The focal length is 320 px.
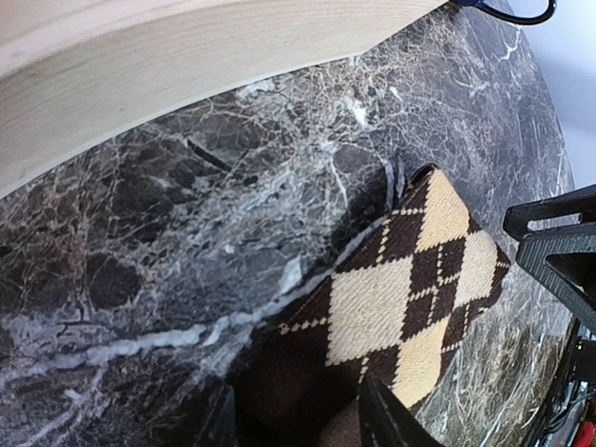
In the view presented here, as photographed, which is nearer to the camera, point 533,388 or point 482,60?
point 482,60

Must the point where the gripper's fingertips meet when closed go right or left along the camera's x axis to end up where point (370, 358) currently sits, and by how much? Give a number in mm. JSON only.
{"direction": "right", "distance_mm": 26}

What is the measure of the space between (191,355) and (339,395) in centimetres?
5.0

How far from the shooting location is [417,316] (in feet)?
0.378

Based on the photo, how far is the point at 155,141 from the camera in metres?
0.091

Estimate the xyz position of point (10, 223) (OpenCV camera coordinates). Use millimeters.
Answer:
(-81, 0, 68)

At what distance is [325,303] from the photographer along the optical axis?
0.106 m

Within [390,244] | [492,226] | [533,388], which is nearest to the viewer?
[390,244]

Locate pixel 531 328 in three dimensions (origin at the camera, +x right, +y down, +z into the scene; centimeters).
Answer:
(21.8, 9.4, 22.2)

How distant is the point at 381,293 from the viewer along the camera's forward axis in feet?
0.363

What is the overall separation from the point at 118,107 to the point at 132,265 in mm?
45

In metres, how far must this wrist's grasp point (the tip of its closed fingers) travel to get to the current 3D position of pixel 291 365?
0.009

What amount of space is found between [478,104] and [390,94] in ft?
0.318

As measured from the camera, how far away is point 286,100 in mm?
113

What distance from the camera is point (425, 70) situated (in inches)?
6.20

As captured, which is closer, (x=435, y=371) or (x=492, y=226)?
(x=435, y=371)

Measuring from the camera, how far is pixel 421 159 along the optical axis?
5.82 inches

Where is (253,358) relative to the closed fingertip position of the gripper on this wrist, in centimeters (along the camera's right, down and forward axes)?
(-1.5, -0.6, 1.1)

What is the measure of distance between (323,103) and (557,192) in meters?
0.333

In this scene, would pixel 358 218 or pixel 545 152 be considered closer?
pixel 358 218

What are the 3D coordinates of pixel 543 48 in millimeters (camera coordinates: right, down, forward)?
(361, -251, 308)

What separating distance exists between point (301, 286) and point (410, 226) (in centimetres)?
4.7

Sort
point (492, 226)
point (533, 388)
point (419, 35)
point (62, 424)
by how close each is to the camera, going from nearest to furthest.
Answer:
point (62, 424), point (419, 35), point (492, 226), point (533, 388)

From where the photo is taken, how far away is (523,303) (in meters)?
0.211

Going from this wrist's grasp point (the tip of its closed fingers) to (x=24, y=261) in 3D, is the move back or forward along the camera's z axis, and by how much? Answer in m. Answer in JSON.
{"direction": "back", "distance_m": 0.021}

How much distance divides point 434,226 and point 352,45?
8.0cm

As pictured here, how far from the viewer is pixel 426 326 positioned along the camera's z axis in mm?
117
